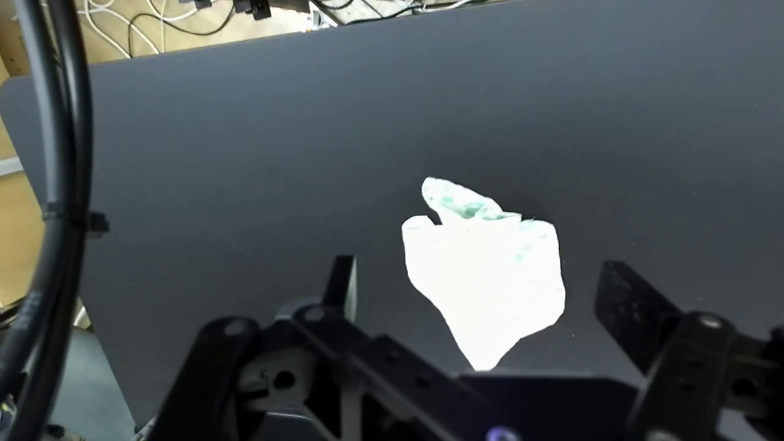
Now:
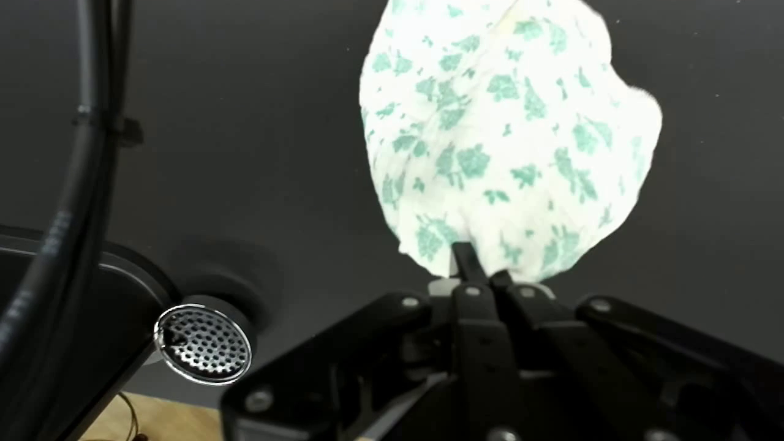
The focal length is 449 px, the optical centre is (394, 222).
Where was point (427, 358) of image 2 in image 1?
on the gripper
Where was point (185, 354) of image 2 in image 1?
out of view
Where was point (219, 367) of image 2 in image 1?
out of view
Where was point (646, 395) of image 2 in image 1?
on the gripper
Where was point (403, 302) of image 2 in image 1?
on the gripper
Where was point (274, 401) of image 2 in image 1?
on the gripper
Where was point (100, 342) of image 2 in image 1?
out of view
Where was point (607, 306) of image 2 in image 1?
on the gripper
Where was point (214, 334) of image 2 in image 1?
out of view
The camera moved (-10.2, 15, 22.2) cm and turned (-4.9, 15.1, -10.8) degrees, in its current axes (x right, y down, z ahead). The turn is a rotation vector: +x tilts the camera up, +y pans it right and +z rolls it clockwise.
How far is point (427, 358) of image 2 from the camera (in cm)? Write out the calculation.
In image 1: it moves with the camera, so can't triangulate
Estimated depth ≈ 12.4 cm
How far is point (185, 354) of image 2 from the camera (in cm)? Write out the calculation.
In image 1: out of view, so can't triangulate
Estimated depth ≈ 41.1 cm
